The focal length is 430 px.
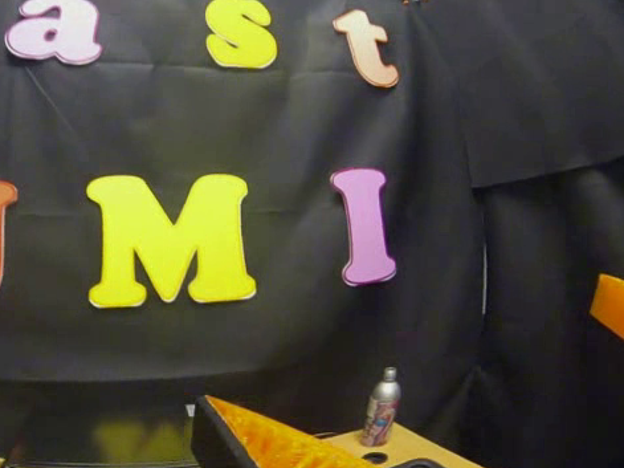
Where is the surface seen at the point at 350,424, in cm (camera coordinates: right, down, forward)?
(14.9, 51.6, 97.9)

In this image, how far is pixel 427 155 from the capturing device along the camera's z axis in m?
1.12

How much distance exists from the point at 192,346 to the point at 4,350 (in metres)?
0.38

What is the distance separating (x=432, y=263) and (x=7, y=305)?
3.271 ft

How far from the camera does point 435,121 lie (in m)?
1.14

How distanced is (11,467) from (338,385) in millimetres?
753

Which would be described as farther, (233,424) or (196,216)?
(196,216)

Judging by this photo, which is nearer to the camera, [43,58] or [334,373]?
[43,58]

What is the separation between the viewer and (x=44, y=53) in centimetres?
70.3

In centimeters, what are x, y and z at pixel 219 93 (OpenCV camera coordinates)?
(-18.4, -35.0, 88.1)

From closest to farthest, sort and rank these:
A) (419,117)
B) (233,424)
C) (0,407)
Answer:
1. (233,424)
2. (0,407)
3. (419,117)

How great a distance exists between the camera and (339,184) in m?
0.97

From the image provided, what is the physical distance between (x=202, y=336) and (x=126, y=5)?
2.829ft

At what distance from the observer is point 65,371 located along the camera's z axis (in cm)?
67.2

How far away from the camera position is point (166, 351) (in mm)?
772

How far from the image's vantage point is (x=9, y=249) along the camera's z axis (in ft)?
2.10

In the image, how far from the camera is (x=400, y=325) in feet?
3.45
